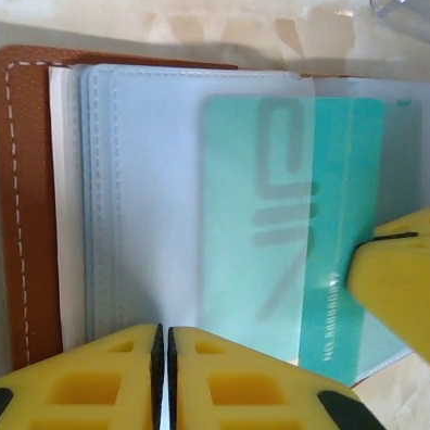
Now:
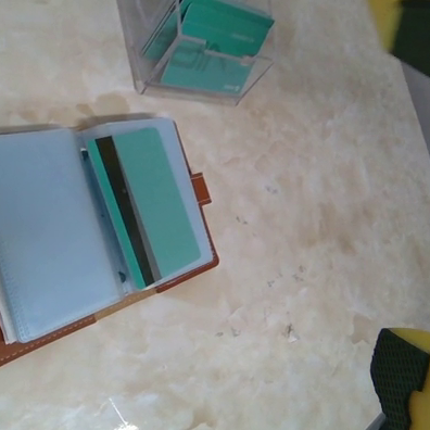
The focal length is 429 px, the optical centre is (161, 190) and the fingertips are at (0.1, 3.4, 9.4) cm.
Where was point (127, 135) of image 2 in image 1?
[375, 105]
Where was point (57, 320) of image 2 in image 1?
out of view
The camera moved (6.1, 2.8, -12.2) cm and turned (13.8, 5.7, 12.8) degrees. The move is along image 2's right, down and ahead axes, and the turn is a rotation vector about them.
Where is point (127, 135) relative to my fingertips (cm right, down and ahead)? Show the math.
Match in image 1: (375, 105)
Lens distortion: small
Corrected for the turn = (375, 105) rotated by (-13.8, -5.7, -12.8) degrees = (308, 173)
Parallax in x = 308 - 127 = 181 px
Pixels from centre = 308 - 161 = 147 px
Depth = (focal length * move right - pixels from centre * move ahead) / parallax = (429 * 6.1 - 147 * (-12.2)) / 181 = (2616.9 - (-1793.4)) / 181 = 4410.3 / 181 = 24.4 cm
Right of the camera = (x - centre x) * depth / focal length = (127 - 161) * 24.4 / 429 = -1.9 cm
Down from the camera = (y - centre y) * depth / focal length = (135 - 190) * 24.4 / 429 = -3.1 cm
From the fingertips = (right, down, depth) - fingertips = (-1.9, -3.1, 24.4) - (0.1, 3.4, 9.4) = (-2.0, -6.5, 15.0) cm
Would the fingertips close on that exact spot? no
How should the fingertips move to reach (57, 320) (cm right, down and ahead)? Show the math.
Match in image 1: out of view, so can't triangulate
Depth by eye ≈ 19.9 cm
Right of the camera = (x - centre x) * depth / focal length = (57 - 161) * 19.9 / 429 = -4.8 cm
Down from the camera = (y - centre y) * depth / focal length = (320 - 190) * 19.9 / 429 = 6.0 cm
From the fingertips = (right, down, depth) - fingertips = (-4.8, 6.0, 19.9) - (0.1, 3.4, 9.4) = (-4.9, 2.6, 10.5) cm
Would the fingertips close on that exact spot? no
